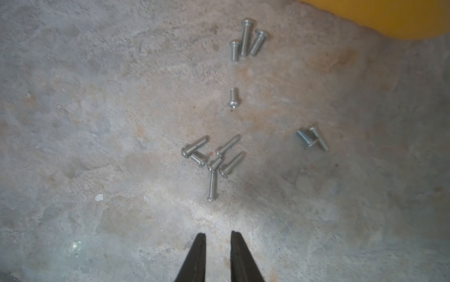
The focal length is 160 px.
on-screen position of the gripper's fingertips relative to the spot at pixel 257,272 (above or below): Above.
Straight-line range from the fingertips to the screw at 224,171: 5 centimetres.
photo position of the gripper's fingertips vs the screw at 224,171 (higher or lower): Lower.
